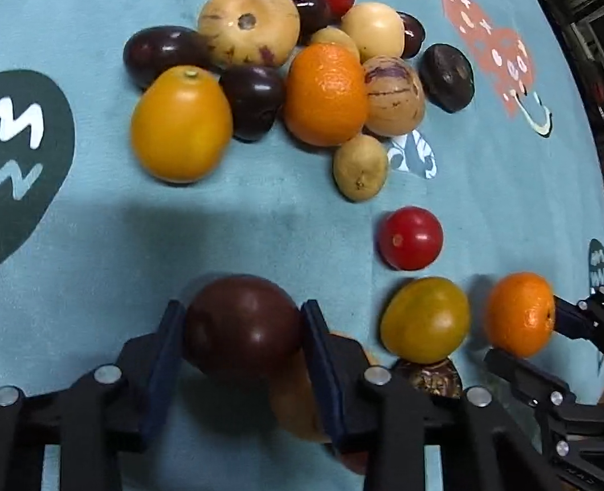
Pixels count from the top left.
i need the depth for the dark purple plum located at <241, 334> 10.2 cm or so.
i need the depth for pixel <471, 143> 21.5 cm or so.
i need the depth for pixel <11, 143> 9.9 cm or so.
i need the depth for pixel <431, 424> 7.3 cm or so.
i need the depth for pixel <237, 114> 12.7 cm or so.
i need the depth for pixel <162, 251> 12.4 cm or so.
